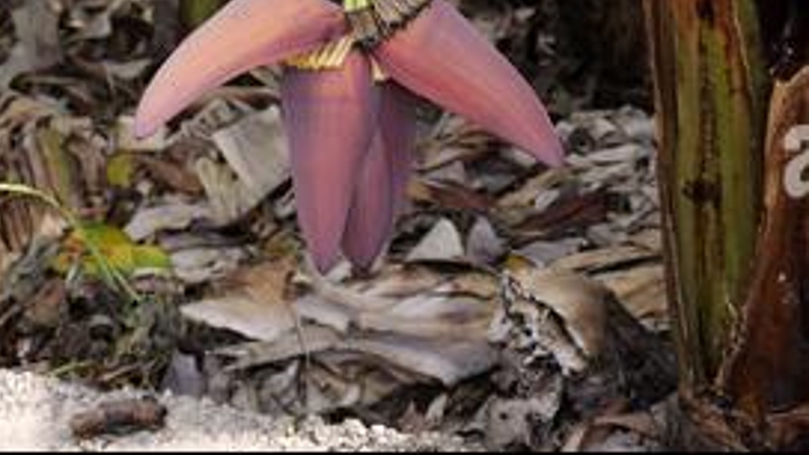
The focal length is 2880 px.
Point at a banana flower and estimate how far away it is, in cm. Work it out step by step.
Location: (352, 93)
Edges: (165, 63), (551, 126)
Size in pixels = √((551 - 165)² + (126 - 63)²) = 391 px
Real size ≈ 41.9 cm
Depth = focal length × real size / size in pixels = 2880 × 41.9 / 391 = 308.6 cm
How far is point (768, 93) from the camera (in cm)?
339.6
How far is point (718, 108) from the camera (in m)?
3.440
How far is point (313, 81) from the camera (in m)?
3.087
